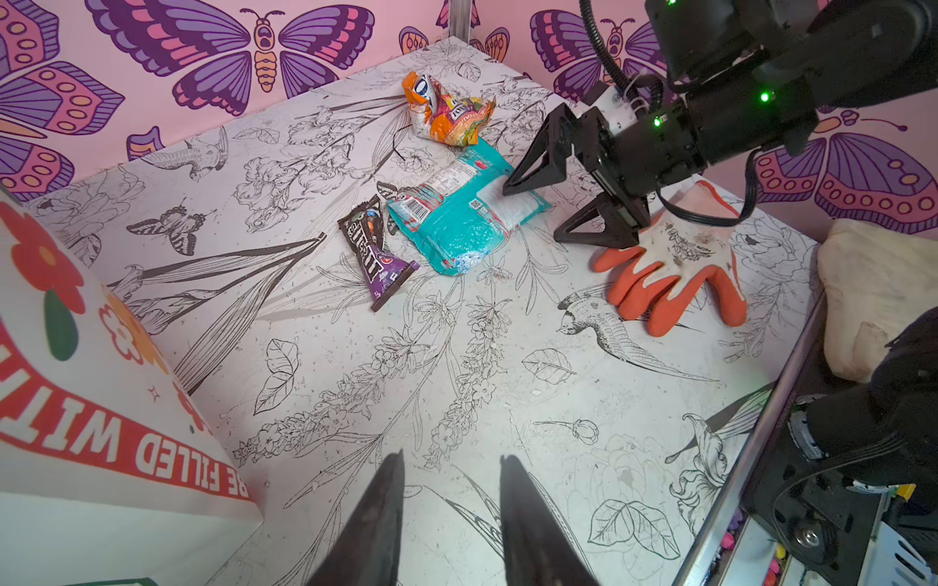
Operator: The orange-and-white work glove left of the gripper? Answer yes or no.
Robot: no
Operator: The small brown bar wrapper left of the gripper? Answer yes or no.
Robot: yes
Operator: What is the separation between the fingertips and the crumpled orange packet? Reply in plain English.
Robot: It's 44.6 cm.
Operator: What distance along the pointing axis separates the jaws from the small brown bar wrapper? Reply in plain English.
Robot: It's 25.6 cm.
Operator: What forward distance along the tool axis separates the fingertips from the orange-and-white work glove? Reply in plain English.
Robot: 26.7 cm in the pointing direction.
